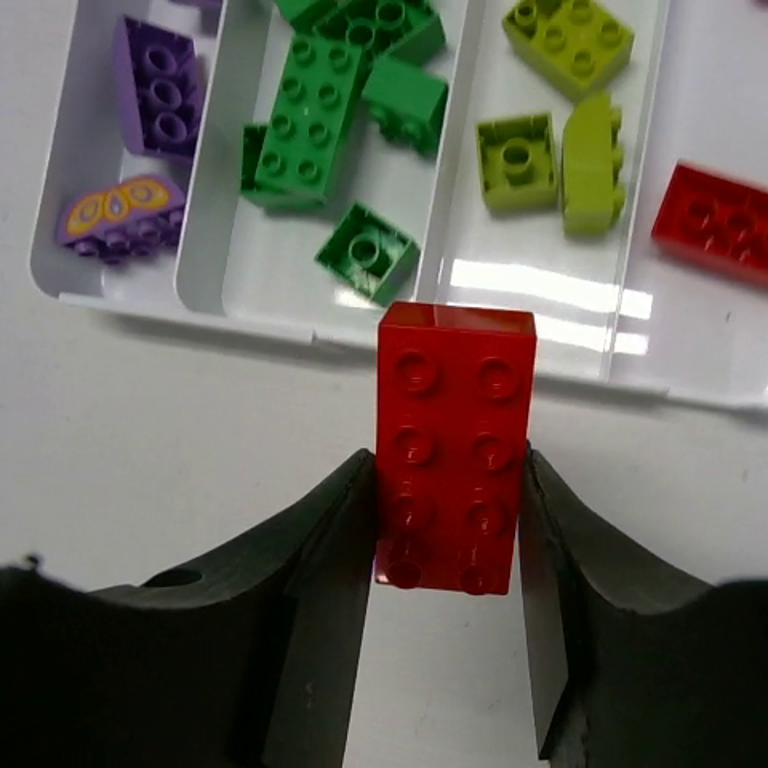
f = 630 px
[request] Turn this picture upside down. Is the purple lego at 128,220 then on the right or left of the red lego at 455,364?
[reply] right
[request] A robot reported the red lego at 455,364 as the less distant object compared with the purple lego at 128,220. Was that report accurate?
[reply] yes
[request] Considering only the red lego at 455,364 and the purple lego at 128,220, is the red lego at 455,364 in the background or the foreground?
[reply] the foreground
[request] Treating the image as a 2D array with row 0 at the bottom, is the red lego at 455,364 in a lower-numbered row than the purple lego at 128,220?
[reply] yes
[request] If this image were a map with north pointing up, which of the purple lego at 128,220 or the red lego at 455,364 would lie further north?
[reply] the purple lego
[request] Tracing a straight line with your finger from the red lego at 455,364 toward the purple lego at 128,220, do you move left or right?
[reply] left
